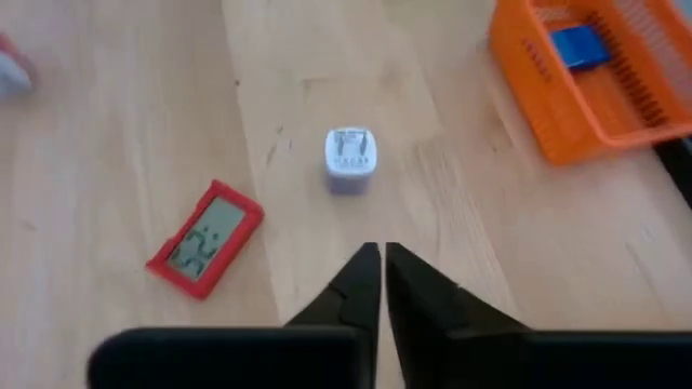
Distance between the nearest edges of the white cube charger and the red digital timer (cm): 4 centimeters
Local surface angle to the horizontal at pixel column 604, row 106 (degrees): 2 degrees
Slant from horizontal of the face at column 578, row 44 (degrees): 3 degrees
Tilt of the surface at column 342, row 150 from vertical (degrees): 85 degrees
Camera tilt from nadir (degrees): 22 degrees
